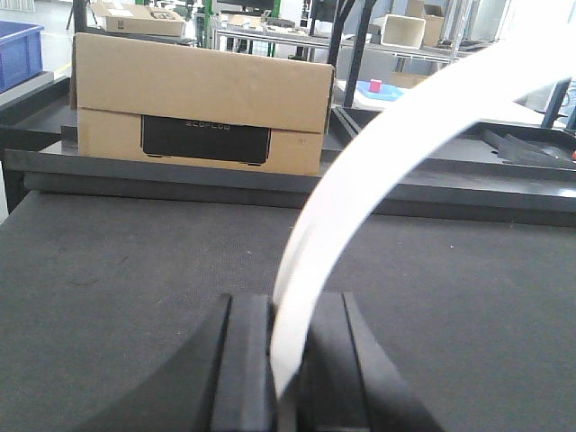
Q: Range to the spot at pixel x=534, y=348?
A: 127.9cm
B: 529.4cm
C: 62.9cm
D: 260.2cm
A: C
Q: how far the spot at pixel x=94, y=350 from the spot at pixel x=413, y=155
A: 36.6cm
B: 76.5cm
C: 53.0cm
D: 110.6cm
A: C
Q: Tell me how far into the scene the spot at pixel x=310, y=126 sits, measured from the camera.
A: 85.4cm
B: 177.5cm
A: A
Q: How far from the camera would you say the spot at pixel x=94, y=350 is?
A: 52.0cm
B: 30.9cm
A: A
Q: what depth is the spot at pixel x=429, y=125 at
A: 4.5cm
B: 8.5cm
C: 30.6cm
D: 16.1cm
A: B
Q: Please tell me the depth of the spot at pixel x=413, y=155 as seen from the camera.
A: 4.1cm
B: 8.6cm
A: B
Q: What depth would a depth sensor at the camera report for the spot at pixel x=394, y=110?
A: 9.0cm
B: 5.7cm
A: A
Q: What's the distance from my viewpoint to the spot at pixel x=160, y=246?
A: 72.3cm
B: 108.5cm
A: A
